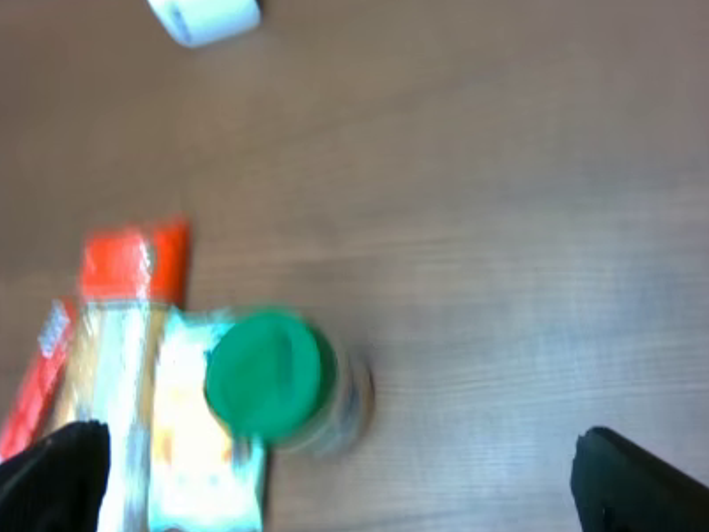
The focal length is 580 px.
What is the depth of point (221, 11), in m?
0.490
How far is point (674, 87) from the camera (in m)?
0.344
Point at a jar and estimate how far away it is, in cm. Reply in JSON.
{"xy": [290, 396], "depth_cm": 26.9}
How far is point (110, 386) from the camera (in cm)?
36.8
